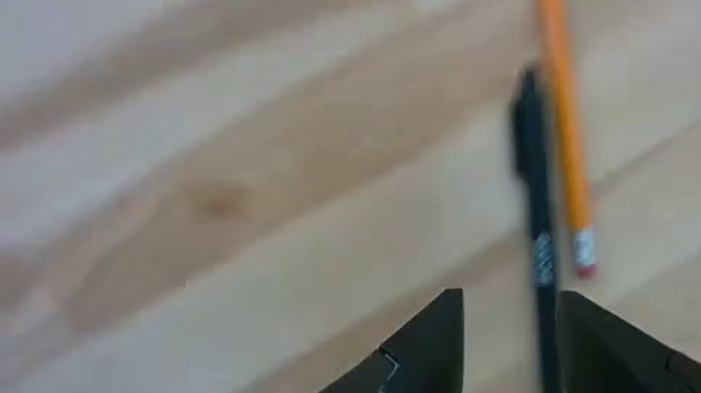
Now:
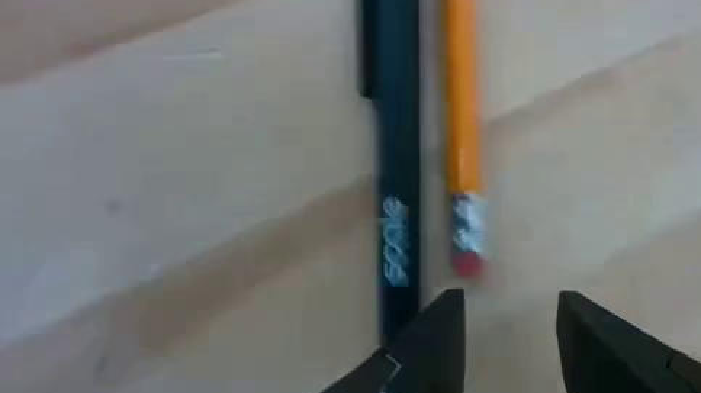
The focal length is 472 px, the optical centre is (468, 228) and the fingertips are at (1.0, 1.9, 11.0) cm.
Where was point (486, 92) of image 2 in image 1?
[591, 163]
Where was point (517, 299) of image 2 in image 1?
[618, 291]
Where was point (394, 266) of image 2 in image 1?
[544, 273]
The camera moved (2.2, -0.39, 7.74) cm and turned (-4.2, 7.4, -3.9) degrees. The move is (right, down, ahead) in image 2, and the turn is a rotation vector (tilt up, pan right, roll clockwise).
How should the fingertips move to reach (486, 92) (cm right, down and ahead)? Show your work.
In image 1: (591, 163)
Lens distortion: small
Without the rotation = (591, 163) rotated by (4.2, -7.4, 3.9) degrees = (534, 136)
Shift in x = 534 − 486 = 48 px
Pixels from centre = 534 − 468 = 66 px
Depth = (focal length × move right − pixels from centre × move ahead) ÷ shift = (472 × 2.2 − 66 × 7.74) ÷ 48 = (1038.4 − 510.84) ÷ 48 = 527.56 ÷ 48 = 11.0 cm
Right of the camera = (x − centre x) × depth ÷ focal length = (486 − 468) × 11.0 ÷ 472 = 0.4 cm
Down from the camera = (y − centre y) × depth ÷ focal length = (92 − 228) × 11.0 ÷ 472 = -3.2 cm
Offset = (right, down, depth) − fingertips = (0.4, -3.2, 11.0) − (1.0, 1.9, 11.0) = (-0.6, -5.1, 0.0) cm
Between the fingers? no
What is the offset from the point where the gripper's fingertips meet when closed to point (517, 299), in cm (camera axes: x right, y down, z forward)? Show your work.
In image 1: (618, 291)
Lens distortion: small
Without the rotation = (618, 291) rotated by (4.2, -7.4, 3.9) degrees = (549, 262)
Shift in y = 262 − 299 = -37 px
Pixels from centre = 262 − 228 = 34 px
Depth = (focal length × move down − pixels from centre × move ahead) ÷ shift = (472 × (-0.39) − 34 × 7.74) ÷ (-37) = (-184.08 − 263.16) ÷ (-37) = -447.24 ÷ (-37) = 12.1 cm
Right of the camera = (x − centre x) × depth ÷ focal length = (517 − 468) × 12.1 ÷ 472 = 1.3 cm
Down from the camera = (y − centre y) × depth ÷ focal length = (299 − 228) × 12.1 ÷ 472 = 1.8 cm
Offset = (right, down, depth) − fingertips = (1.3, 1.8, 12.1) − (1.0, 1.9, 11.0) = (0.3, -0.1, 1.1) cm
Between the fingers? maybe
